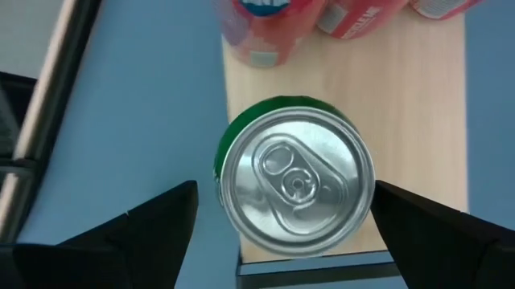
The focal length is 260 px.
move needed by the fingertips to reach the green can at (298, 189), gripper frame
Use cm. Roughly is fine. Answer in JSON. Positive means right and down and forward.
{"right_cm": 0, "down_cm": -1, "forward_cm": -1}
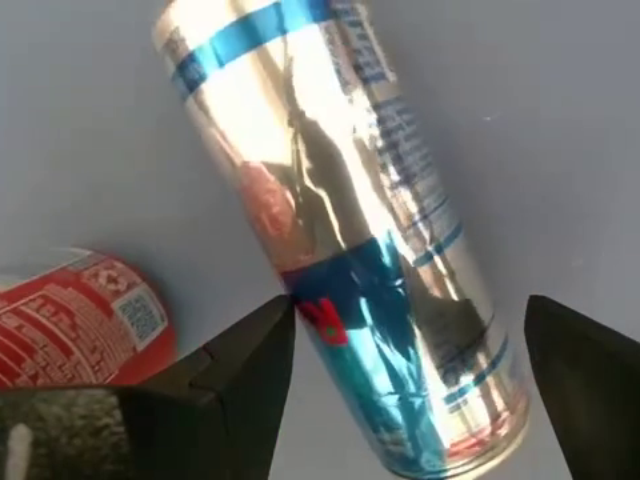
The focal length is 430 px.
move needed by the fingertips to reach the silver-and-blue can at (342, 228), gripper frame
Use cm. Roughly is fine. Answer in JSON. Positive means right and down and forward.
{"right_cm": -2, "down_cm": -3, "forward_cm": -1}
